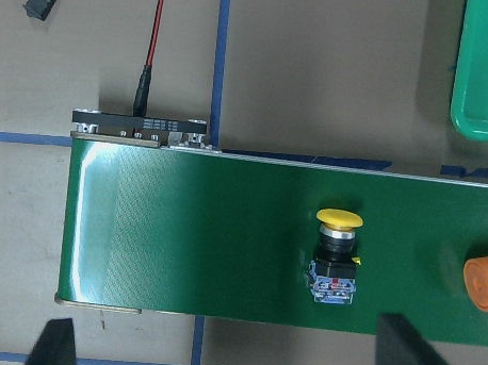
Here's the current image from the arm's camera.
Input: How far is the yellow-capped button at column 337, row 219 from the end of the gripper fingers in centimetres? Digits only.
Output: 29.5
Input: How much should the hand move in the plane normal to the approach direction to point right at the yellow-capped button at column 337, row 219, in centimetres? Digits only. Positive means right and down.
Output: 11.9, 3.3
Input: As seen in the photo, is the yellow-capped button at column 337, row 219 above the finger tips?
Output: yes
